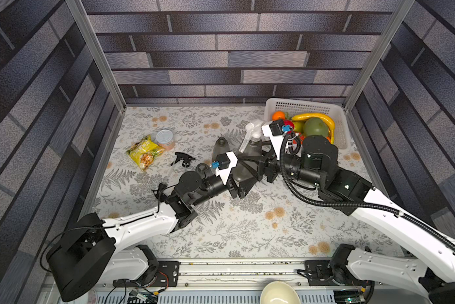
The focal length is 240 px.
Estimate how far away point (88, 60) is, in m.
0.988
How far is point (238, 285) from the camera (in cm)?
75.1
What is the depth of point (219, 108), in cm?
122.5
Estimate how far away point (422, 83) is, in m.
0.804
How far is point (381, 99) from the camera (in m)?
1.018
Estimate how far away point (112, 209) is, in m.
0.893
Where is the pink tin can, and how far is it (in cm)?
(164, 138), 102.9 cm
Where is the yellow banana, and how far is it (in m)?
(331, 124), 1.046 m
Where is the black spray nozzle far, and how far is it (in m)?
(179, 156), 1.026 m
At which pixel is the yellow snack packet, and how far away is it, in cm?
(143, 152), 100.6 cm
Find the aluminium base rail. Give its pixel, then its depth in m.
(293, 272), 0.771 m
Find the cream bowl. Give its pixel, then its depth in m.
(279, 300), 0.704 m
